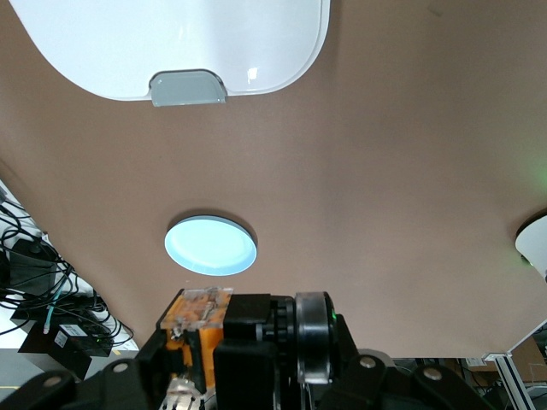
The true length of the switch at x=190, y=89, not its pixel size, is 6.2 centimeters.
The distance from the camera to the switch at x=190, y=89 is 28.0 centimeters.
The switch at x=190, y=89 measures 2.8 centimeters across.
